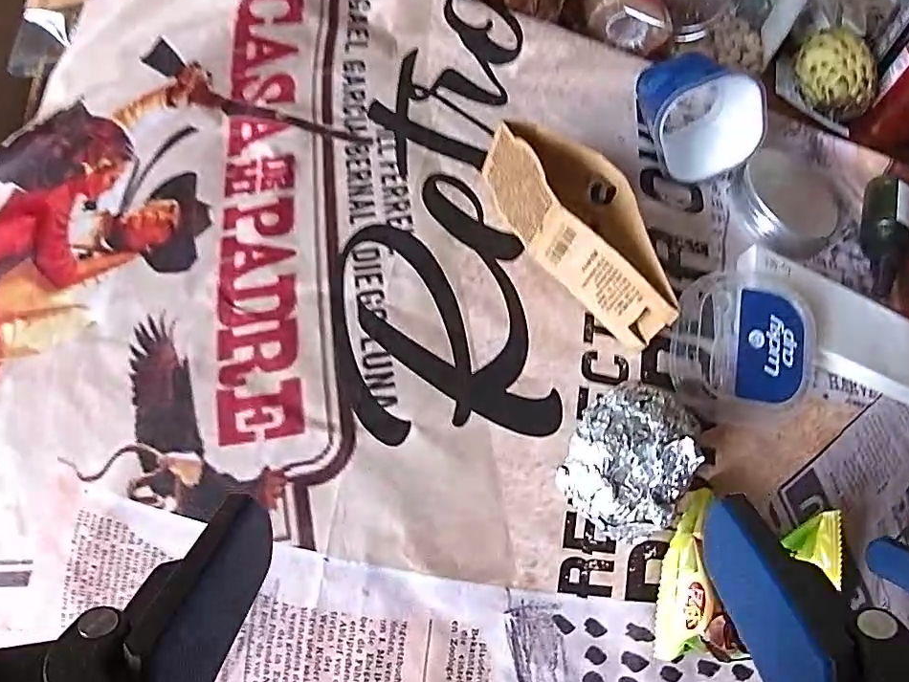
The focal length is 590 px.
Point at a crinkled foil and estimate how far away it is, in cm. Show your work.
Pixel: (631, 458)
Opposite edges: (602, 528), (663, 391)
Span in pixels = √((663 − 602)² + (528 − 391)²) = 150 px
True span ≈ 5.6 cm
Depth = focal length × true span ÷ span in pixels = 590 × 5.6 ÷ 150 = 22.0 cm
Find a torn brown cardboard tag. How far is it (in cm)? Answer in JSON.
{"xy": [627, 290], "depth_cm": 24.0}
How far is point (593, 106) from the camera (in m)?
0.32
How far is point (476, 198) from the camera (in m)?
0.28
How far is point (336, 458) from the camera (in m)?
0.22
